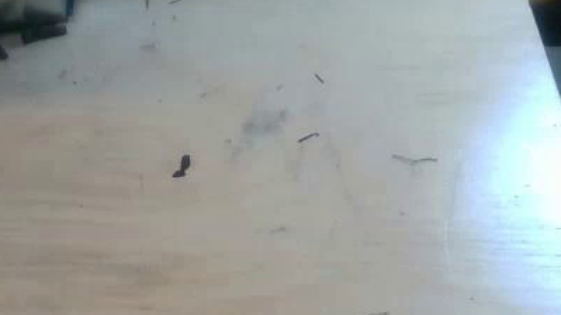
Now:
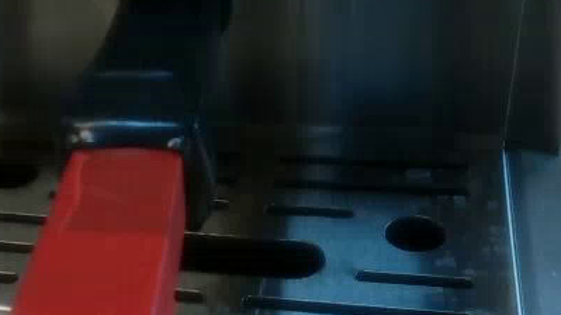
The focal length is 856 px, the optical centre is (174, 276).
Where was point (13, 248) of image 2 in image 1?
out of view
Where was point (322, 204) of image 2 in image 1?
out of view
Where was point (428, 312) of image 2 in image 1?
out of view
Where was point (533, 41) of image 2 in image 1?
out of view
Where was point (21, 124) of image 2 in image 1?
out of view
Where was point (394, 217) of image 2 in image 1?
out of view
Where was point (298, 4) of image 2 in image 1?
out of view
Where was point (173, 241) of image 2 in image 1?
out of view
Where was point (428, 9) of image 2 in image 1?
out of view
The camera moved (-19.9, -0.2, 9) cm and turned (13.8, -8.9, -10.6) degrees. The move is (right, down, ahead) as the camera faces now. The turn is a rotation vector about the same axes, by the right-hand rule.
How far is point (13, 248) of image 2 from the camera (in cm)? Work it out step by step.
Match in image 1: out of view, so can't triangulate
Depth ~ 29.8 cm
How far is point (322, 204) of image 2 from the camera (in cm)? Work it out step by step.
Match in image 1: out of view, so can't triangulate
Depth ~ 29.7 cm
